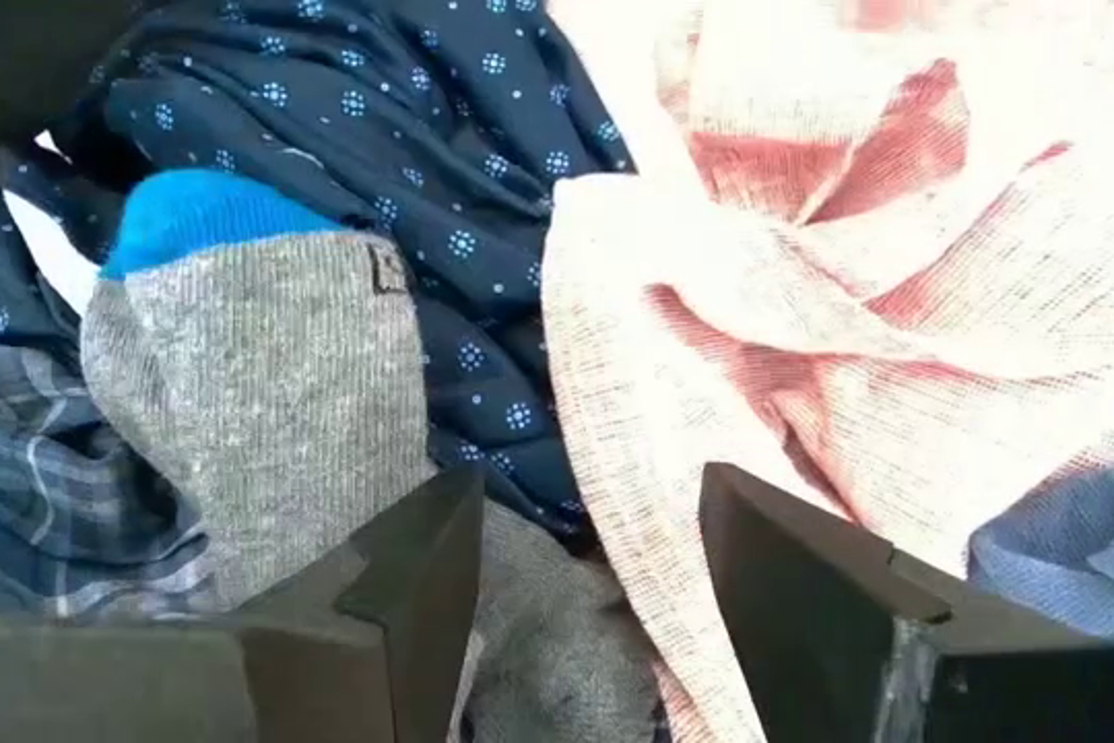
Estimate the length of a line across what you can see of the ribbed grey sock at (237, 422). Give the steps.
Physical size ≈ 4.6 cm
Endpoints: (137, 451), (421, 369)
Size in the image = sqrt((421 - 137)^2 + (451 - 369)^2) = 296 px
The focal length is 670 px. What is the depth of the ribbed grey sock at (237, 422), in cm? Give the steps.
Distance from the camera = focal length * physical size / size in the image = 670 * 4.6 / 296 = 10.4 cm
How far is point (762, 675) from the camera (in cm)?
8.3
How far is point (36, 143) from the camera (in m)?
0.139
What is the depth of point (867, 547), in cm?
7.3
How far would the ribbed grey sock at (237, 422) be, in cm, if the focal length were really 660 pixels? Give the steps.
Distance from the camera = focal length * physical size / size in the image = 660 * 4.6 / 296 = 10.3 cm
